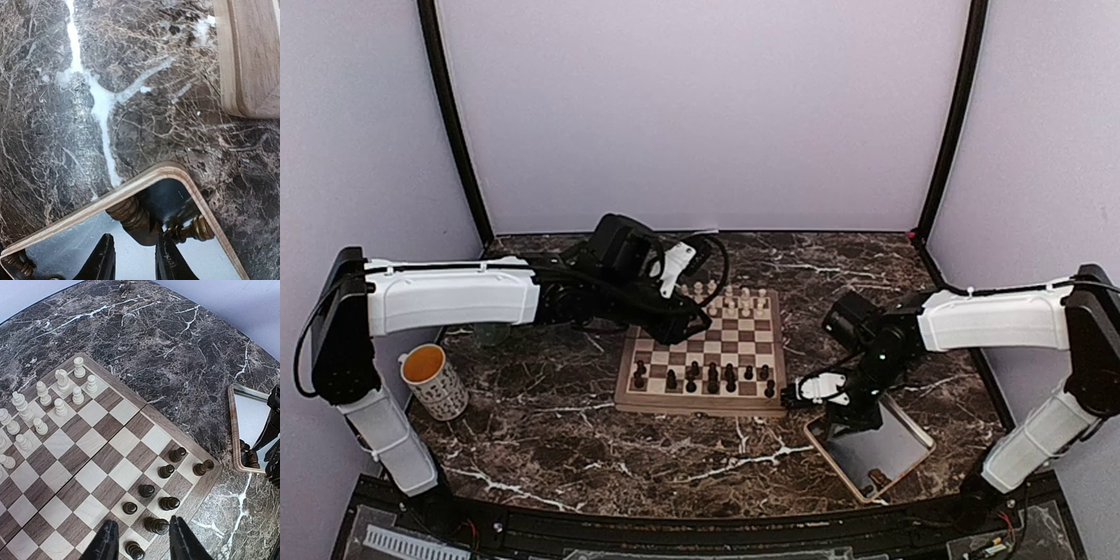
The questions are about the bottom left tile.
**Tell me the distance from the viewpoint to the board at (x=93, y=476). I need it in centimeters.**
22.6cm.

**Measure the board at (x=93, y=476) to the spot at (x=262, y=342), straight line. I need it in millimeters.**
609mm.

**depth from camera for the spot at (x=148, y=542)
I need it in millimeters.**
203mm.

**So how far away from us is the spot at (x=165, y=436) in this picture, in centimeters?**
26.6cm.

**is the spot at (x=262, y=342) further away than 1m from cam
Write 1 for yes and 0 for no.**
0

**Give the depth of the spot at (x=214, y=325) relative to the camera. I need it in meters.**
0.460m.

